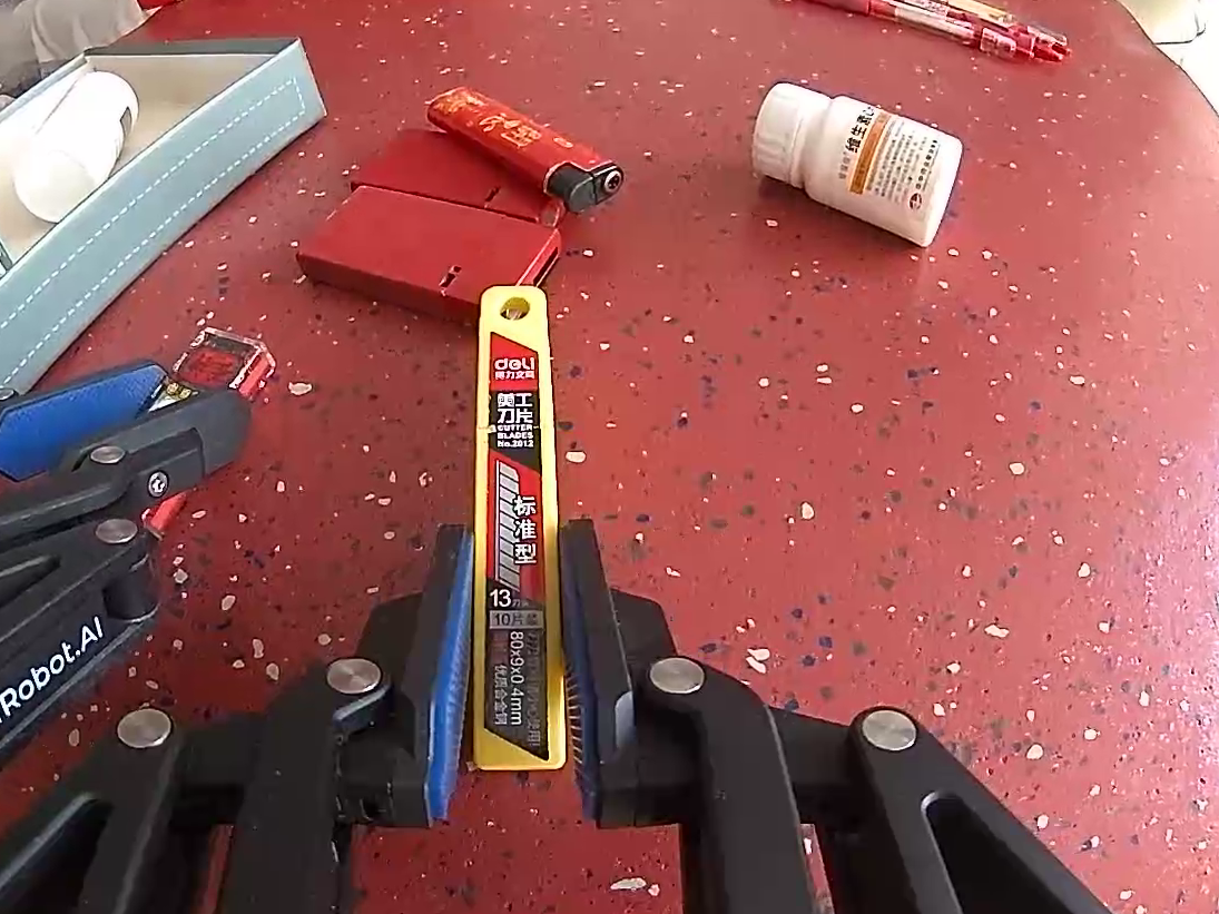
(1) I need the width of the long yellow cutter-blade case at pixel column 517, row 453. Use cm. Digits only.
Solution: 1.5
(2) How far is the long yellow cutter-blade case at pixel column 517, row 453 from me, looking through this camera? Use cm. Digits only.
Solution: 12.7
